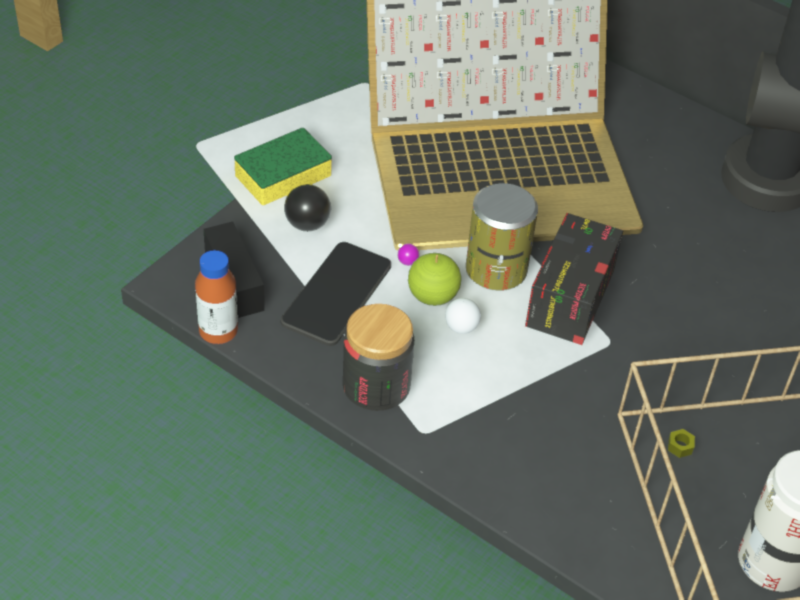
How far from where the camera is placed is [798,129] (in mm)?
1699

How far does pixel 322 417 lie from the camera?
1.529 m

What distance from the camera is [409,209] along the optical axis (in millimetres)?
1734

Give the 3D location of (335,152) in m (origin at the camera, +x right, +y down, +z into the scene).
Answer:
(-0.082, -0.188, 1.815)

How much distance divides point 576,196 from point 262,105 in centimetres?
130.1

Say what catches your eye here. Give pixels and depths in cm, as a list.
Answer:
- ball (408,254): 166.7 cm
- jar (378,357): 146.9 cm

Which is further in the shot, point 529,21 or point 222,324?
point 529,21

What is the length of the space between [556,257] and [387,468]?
314 mm

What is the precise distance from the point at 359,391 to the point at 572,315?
0.259 metres

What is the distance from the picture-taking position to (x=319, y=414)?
153.2 cm

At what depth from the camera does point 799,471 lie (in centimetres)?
132.9

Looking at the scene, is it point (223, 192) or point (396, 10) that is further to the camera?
point (223, 192)

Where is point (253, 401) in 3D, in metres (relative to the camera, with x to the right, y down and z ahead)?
(-0.248, 0.172, 2.412)

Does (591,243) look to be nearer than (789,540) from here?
No

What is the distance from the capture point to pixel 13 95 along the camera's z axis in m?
2.915

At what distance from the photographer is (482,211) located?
1597 mm

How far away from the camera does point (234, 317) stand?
1578 mm

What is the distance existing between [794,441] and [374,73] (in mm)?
686
